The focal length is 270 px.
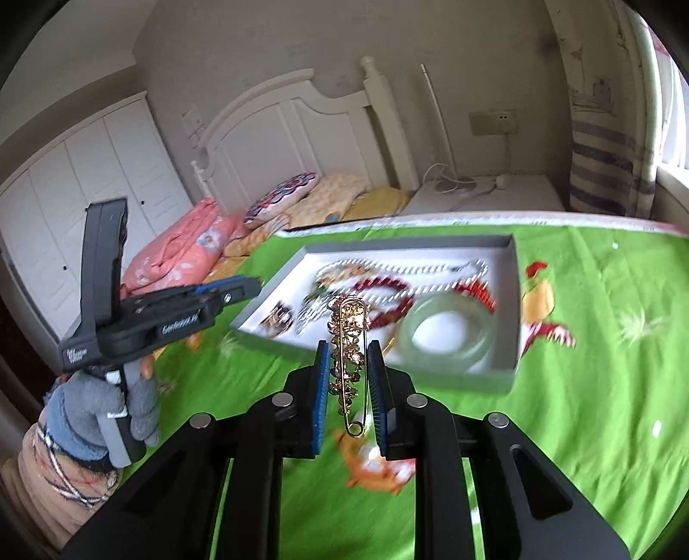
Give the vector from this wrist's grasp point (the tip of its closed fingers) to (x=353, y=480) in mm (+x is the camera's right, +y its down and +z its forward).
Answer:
(3, 92, 11)

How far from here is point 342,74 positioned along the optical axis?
32.37 inches

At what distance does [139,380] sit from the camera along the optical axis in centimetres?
14.7

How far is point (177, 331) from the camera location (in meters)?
0.142

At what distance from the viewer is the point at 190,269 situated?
982mm

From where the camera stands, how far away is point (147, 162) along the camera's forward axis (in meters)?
1.586

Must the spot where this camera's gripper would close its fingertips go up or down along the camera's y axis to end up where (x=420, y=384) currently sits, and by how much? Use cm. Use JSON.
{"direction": "down", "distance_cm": 3.6}

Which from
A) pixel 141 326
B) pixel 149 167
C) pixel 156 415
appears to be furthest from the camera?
pixel 149 167

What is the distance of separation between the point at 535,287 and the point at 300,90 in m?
1.169

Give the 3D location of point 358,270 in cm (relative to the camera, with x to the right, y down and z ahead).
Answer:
(1.5, -1.9, 32.8)

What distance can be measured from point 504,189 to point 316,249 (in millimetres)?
675

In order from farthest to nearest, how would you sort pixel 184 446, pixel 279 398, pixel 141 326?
pixel 141 326
pixel 279 398
pixel 184 446

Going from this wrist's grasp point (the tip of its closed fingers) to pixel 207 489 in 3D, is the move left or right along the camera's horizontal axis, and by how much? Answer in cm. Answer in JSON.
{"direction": "left", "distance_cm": 3.5}

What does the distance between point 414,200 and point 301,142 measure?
24.72 inches

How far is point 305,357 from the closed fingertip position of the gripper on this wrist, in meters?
0.114

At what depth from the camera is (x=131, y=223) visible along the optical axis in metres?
1.584

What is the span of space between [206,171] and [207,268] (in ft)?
3.176

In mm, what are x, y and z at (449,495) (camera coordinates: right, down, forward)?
(21, 43, 39)

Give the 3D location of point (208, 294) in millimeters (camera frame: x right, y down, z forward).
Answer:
(-103, 7, 178)

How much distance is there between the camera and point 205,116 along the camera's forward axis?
4.240 feet

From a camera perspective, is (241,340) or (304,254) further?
(304,254)

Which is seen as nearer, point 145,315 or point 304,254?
point 145,315

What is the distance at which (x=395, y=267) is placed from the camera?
0.308m

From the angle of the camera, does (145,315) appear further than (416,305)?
No

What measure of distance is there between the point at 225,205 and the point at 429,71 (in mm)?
1572

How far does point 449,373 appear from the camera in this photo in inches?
6.04

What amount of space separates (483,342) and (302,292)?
235mm
